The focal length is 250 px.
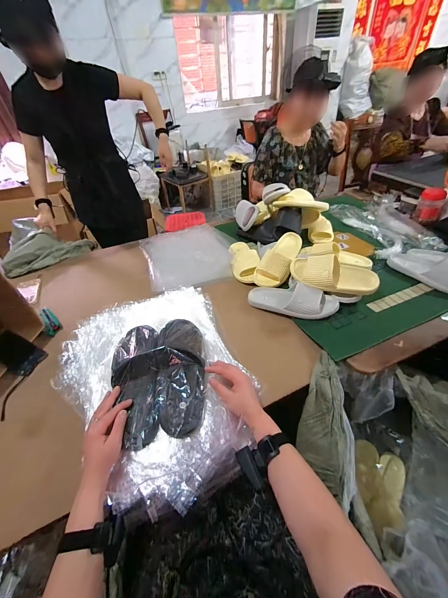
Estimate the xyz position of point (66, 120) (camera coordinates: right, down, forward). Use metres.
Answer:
(-0.708, -0.800, 1.102)

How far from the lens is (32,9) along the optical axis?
78.3 cm

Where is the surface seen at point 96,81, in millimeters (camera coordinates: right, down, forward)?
(-543, -928, 1048)

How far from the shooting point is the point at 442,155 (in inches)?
67.40

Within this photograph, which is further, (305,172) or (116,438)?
(305,172)

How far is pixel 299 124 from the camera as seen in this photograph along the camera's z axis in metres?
1.37

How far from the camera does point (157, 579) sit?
419 mm

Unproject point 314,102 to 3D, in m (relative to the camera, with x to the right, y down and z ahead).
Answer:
(0.467, -1.009, 1.264)

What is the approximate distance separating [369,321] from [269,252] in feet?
1.23

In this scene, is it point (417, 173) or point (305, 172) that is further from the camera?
point (417, 173)

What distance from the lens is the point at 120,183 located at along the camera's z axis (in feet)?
4.44

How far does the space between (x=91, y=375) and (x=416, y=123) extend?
2.53m

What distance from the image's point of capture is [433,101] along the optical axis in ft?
5.57

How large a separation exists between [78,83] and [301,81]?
3.353 ft

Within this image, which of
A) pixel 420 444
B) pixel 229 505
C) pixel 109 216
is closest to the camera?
pixel 229 505

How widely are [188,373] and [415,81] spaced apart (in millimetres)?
2350

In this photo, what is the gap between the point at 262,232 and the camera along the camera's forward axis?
103.1cm

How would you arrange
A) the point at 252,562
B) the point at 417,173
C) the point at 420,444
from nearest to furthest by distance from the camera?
the point at 252,562, the point at 420,444, the point at 417,173

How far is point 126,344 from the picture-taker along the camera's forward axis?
60.0 cm

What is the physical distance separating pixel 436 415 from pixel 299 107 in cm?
146.6

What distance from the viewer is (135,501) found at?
435 mm

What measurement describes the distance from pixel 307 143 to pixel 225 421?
1.62 m

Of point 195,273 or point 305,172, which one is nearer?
point 195,273
